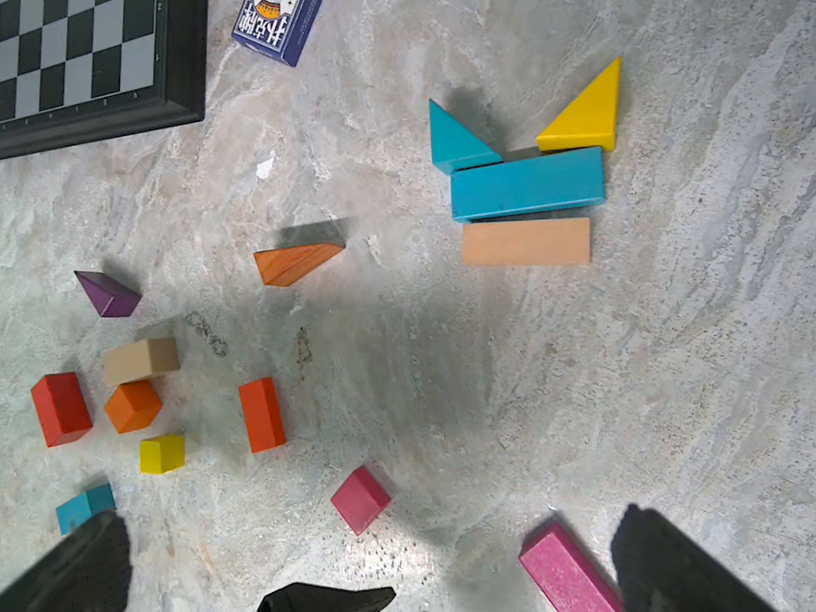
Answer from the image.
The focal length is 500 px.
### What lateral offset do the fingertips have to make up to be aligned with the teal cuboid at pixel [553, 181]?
108 mm to the right

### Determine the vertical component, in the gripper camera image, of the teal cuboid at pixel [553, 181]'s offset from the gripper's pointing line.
11 mm up

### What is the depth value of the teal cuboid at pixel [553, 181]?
roughly 295 mm

